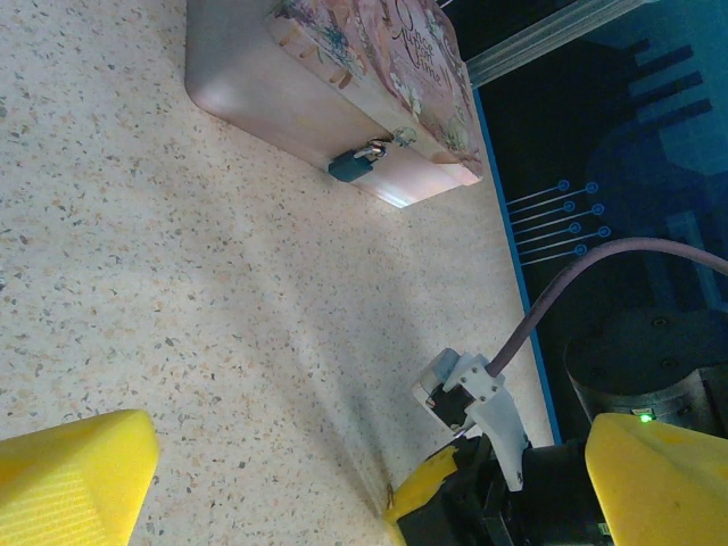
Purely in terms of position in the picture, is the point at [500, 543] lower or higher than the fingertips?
Lower.
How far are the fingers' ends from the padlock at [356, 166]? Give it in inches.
About 10.2 in.
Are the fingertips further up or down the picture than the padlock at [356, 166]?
Down.
